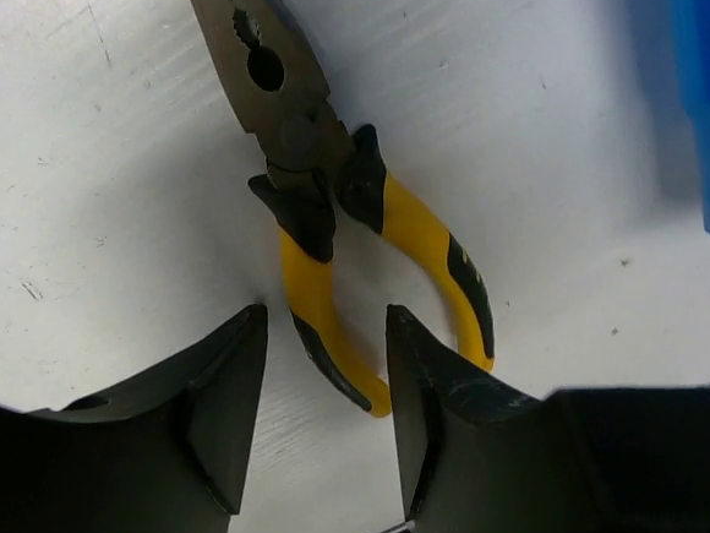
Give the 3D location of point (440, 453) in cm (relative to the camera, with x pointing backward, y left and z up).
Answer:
(-7.2, -1.3, -2.8)

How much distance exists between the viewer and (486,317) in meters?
0.149

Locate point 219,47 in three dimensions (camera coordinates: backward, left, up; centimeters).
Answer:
(-9.7, 2.8, 4.5)

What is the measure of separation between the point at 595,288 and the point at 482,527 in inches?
5.28

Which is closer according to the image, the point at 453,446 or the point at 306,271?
the point at 453,446

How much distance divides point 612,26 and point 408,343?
0.307 feet

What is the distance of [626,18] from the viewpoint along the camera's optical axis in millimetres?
119

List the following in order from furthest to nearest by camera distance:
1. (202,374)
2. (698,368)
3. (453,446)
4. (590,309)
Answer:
(698,368) → (590,309) → (202,374) → (453,446)

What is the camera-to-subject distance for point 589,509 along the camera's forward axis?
0.036 meters

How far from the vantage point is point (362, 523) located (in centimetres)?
23.6

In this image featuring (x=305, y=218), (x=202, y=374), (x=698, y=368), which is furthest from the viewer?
(x=698, y=368)

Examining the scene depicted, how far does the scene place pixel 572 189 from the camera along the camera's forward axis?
0.478ft

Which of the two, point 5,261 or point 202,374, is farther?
point 5,261

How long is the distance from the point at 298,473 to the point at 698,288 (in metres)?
0.174

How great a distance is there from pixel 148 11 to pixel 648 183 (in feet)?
0.480

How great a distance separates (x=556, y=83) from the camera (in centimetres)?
12.5

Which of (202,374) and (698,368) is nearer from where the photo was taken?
(202,374)

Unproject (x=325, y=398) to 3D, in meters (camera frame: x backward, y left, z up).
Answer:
(-0.178, 0.011, -0.049)

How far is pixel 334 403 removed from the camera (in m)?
0.180

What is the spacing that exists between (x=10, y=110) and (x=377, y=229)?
0.089 metres

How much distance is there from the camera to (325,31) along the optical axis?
10.7cm

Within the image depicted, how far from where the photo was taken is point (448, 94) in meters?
0.121
